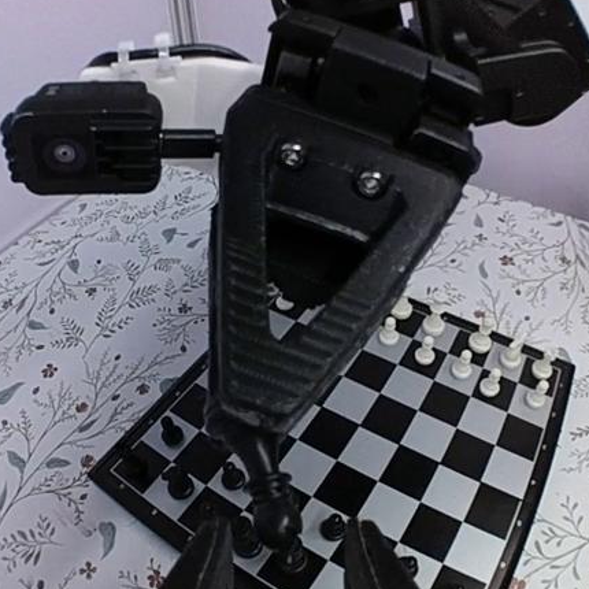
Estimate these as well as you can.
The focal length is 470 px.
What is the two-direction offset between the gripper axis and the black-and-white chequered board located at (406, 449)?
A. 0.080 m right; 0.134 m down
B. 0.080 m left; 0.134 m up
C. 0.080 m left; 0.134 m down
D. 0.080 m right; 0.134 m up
A.
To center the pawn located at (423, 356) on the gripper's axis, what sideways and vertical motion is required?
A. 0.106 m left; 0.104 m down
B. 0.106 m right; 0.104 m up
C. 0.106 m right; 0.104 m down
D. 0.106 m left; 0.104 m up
C.
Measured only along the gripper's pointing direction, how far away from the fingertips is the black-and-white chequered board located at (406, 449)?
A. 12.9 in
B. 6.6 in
B.
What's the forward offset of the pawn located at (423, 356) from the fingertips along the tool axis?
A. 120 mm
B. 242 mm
B.
